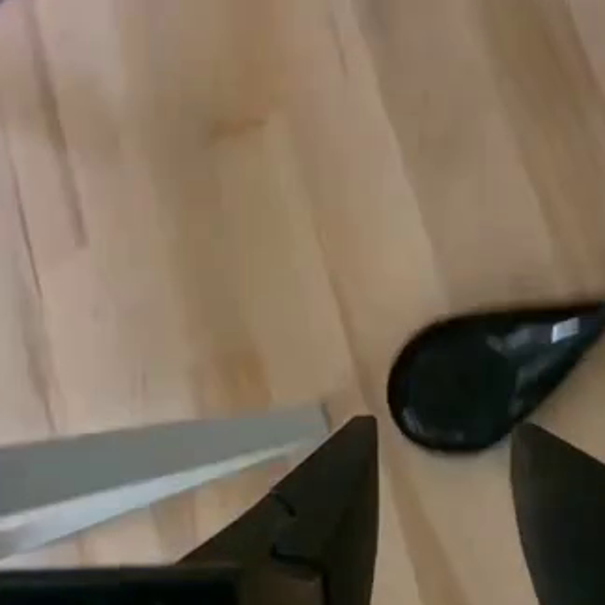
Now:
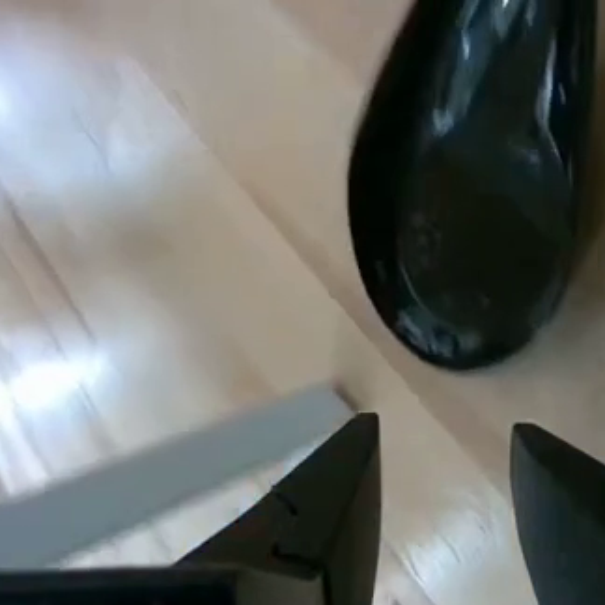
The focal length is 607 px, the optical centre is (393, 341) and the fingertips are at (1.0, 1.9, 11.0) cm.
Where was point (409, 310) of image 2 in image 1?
[412, 411]
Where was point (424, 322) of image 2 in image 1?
[418, 418]
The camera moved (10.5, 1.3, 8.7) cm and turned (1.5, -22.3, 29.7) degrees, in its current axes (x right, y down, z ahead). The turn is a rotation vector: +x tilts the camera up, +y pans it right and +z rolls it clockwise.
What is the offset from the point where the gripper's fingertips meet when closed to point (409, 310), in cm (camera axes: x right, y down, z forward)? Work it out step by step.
Match in image 1: (412, 411)
Lens distortion: small
Corrected for the turn = (412, 411) rotated by (-1.5, 22.3, -29.7) degrees = (695, 349)
Shift in x = 695 - 409 = 286 px
Pixels from centre = 695 - 393 = 302 px
Depth = (focal length · move right - pixels from centre · move ahead) / shift = (607 · 10.5 - 302 · 8.7) / 286 = (6373.5 - 2627.4) / 286 = 3746.1 / 286 = 13.1 cm
Right of the camera = (x - centre x) · depth / focal length = (409 - 393) · 13.1 / 607 = 0.3 cm
Down from the camera = (y - centre y) · depth / focal length = (310 - 341) · 13.1 / 607 = -0.7 cm
Offset = (right, down, depth) - fingertips = (0.3, -0.7, 13.1) - (1.0, 1.9, 11.0) = (-0.7, -2.6, 2.1) cm
Between the fingers? no
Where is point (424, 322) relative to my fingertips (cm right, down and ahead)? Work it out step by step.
Match in image 1: (418, 418)
Lens distortion: small
Corrected for the turn = (418, 418) rotated by (-1.5, 22.3, -29.7) degrees = (706, 353)
Shift in x = 706 - 424 = 282 px
Pixels from centre = 706 - 393 = 313 px
Depth = (focal length · move right - pixels from centre · move ahead) / shift = (607 · 10.5 - 313 · 8.7) / 282 = (6373.5 - 2723.1) / 282 = 3650.4 / 282 = 12.9 cm
Right of the camera = (x - centre x) · depth / focal length = (424 - 393) · 12.9 / 607 = 0.7 cm
Down from the camera = (y - centre y) · depth / focal length = (322 - 341) · 12.9 / 607 = -0.4 cm
Offset = (right, down, depth) - fingertips = (0.7, -0.4, 12.9) - (1.0, 1.9, 11.0) = (-0.3, -2.3, 1.9) cm
Between the fingers? no
